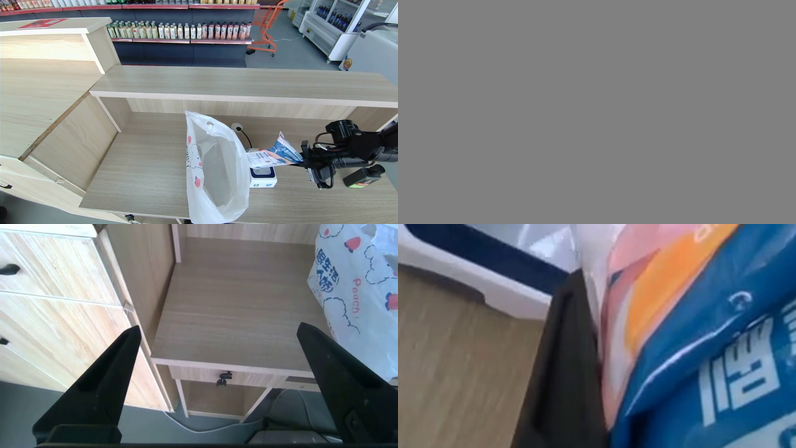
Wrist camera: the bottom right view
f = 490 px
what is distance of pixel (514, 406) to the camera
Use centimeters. 23.6 centimeters.
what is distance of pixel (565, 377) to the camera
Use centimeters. 8.5 centimeters.
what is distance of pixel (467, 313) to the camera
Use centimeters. 21.0 centimeters.
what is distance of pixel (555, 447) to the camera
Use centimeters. 7.6 centimeters.
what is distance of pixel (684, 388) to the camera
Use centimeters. 7.2 centimeters.
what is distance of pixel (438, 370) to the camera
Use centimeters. 20.4 centimeters.
